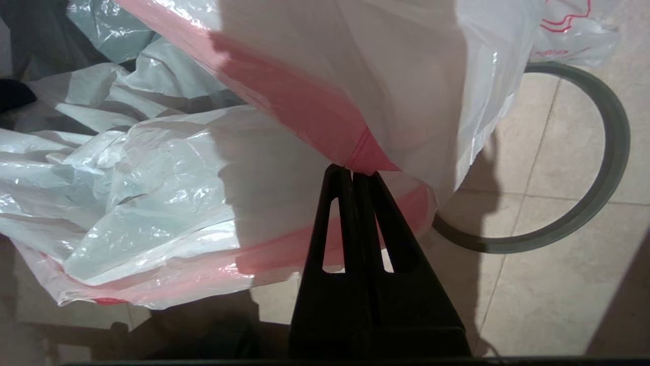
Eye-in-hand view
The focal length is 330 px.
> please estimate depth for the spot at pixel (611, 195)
16.0 in
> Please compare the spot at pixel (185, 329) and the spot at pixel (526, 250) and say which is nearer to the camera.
The spot at pixel (526, 250)
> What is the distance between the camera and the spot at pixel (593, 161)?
15.9 in
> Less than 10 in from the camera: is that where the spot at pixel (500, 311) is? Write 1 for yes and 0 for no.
0
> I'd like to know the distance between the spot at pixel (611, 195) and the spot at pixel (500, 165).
5.5 in
